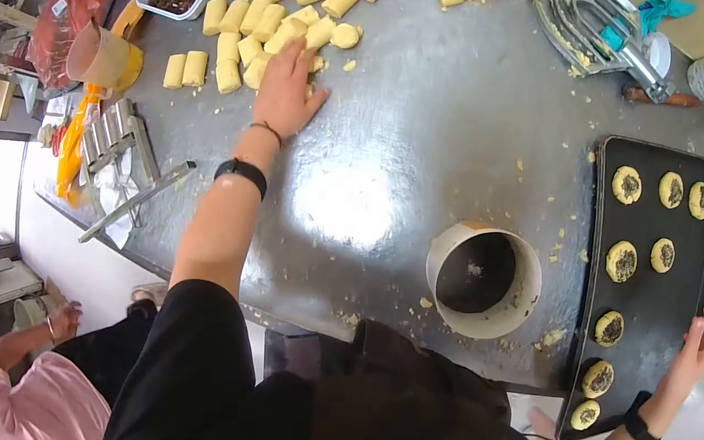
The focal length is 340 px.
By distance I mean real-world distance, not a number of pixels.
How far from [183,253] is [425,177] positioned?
35.9cm

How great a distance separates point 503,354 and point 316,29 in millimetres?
634

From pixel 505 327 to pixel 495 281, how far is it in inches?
4.13

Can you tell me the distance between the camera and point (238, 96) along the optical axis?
53.5cm

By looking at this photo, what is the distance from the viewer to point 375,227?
1.750 ft

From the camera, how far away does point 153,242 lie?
578 mm

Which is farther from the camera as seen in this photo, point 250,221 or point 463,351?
point 463,351

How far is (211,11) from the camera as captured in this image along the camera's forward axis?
496mm

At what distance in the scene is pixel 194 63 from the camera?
51.5 cm

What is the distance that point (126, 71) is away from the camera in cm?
52.4

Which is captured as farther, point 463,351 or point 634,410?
point 463,351

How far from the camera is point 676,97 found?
1.413 feet

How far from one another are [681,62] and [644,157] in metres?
0.311

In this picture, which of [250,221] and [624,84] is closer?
[250,221]

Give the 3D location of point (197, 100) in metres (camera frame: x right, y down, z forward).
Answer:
(-0.279, -0.210, 0.543)

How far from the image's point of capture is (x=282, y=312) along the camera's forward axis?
56.7 centimetres

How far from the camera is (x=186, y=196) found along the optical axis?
0.566 m

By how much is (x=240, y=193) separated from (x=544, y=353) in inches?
22.33

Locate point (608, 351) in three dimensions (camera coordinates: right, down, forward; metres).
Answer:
(0.483, 0.255, 0.486)

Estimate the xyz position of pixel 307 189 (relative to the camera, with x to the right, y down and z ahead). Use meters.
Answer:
(-0.070, -0.047, 0.538)

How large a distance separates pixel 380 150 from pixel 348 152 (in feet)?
0.163
